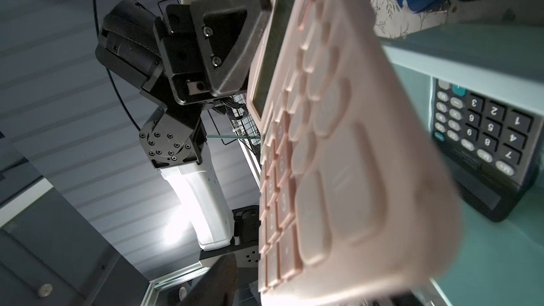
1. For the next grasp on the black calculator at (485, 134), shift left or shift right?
Right.
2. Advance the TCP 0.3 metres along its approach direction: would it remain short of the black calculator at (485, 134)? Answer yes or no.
No.
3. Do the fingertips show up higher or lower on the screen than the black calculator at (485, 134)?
Lower.
